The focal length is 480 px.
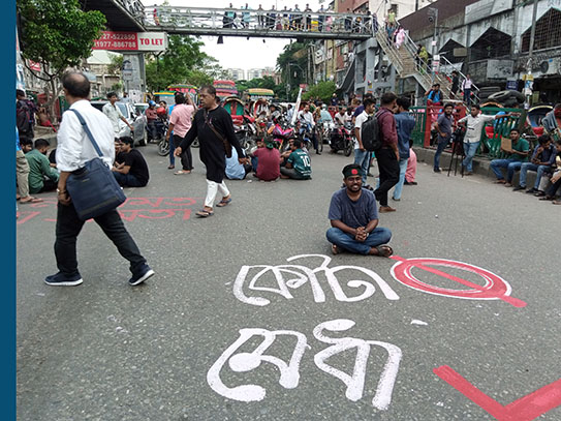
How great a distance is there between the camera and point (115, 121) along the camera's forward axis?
12.2 meters

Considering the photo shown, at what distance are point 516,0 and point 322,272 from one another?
76.5 ft

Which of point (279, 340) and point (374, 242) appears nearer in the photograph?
point (279, 340)

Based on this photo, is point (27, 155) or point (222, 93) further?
point (222, 93)

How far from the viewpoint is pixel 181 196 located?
8.54 m

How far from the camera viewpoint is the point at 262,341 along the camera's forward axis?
3.23 m

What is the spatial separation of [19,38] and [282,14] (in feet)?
72.5

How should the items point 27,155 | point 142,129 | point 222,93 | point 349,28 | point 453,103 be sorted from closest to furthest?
point 27,155 → point 453,103 → point 142,129 → point 349,28 → point 222,93

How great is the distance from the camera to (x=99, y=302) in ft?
12.9

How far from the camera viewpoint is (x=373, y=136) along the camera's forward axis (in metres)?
7.04

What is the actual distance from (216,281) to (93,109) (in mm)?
1765

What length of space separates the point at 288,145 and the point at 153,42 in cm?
1883

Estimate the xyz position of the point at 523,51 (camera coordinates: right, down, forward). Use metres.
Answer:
(11.38, -7.47, 21.81)

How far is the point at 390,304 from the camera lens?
12.6 ft

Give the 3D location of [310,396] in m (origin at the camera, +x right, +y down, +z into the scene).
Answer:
(0.17, 1.02, 2.63)

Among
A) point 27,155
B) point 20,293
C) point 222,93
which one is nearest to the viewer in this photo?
point 20,293

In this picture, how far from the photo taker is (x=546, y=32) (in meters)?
20.4

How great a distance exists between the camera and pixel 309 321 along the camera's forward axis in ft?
11.6

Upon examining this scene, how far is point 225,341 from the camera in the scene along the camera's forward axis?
10.6 ft

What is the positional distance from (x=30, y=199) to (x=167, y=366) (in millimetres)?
6051

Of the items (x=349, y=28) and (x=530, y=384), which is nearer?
(x=530, y=384)

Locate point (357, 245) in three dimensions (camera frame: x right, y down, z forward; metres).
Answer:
(0.82, 0.37, 5.03)

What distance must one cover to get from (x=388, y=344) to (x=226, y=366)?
3.55 ft
